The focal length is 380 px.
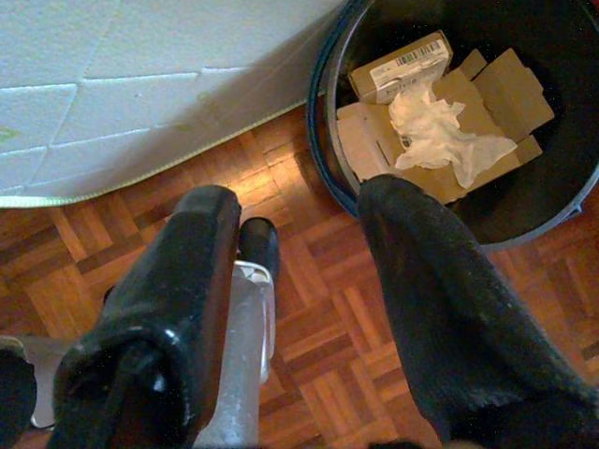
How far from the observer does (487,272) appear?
6.0 centimetres

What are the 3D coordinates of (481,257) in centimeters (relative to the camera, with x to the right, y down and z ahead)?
(3.1, 0.6, 6.3)

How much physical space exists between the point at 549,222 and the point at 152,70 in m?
0.377

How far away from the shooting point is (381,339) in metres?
0.646

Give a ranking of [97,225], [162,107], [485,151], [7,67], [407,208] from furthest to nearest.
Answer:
[97,225] > [485,151] > [162,107] > [7,67] > [407,208]

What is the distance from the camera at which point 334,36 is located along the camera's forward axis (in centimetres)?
35.5

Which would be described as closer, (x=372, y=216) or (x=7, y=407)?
(x=372, y=216)

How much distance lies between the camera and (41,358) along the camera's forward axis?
13.42 inches

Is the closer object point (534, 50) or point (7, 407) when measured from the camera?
point (7, 407)

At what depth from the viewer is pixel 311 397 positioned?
649mm

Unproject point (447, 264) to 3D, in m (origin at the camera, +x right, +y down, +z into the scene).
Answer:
(0.025, 0.007, 0.061)

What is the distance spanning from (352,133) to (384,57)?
0.339ft

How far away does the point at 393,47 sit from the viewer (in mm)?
443

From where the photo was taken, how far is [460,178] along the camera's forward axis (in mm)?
462

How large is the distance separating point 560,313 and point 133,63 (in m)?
0.762

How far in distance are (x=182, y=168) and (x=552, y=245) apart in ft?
2.132

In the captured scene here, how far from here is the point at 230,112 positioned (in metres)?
0.491

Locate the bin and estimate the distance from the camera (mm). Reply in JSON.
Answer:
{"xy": [327, 113], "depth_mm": 338}
